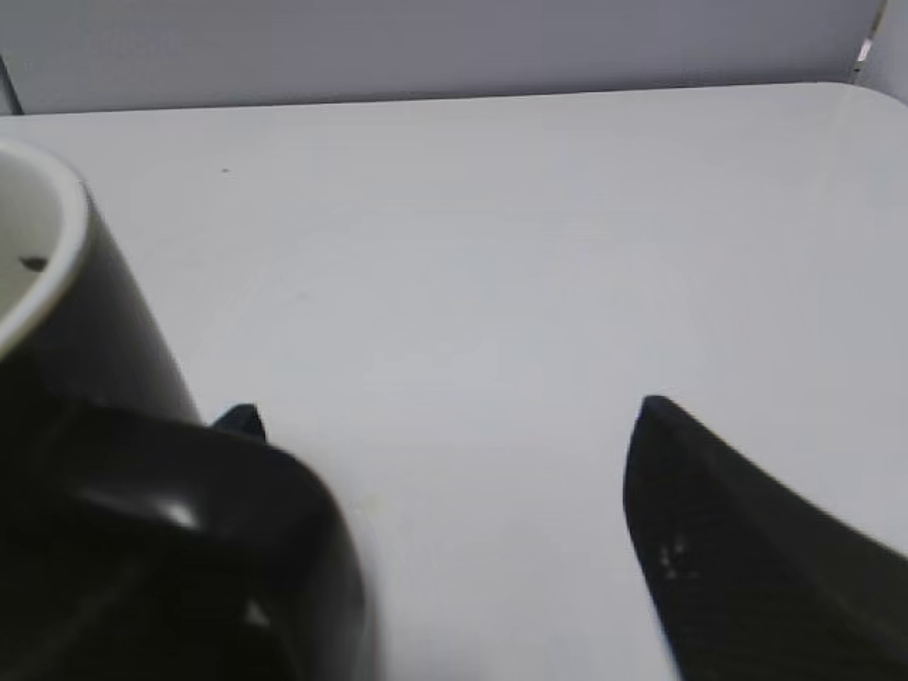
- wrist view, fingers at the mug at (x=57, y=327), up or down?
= up
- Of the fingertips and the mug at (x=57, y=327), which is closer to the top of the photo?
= the mug at (x=57, y=327)
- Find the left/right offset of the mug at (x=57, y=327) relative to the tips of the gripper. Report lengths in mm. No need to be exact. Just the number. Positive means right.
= -42
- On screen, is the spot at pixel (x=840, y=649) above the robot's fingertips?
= no
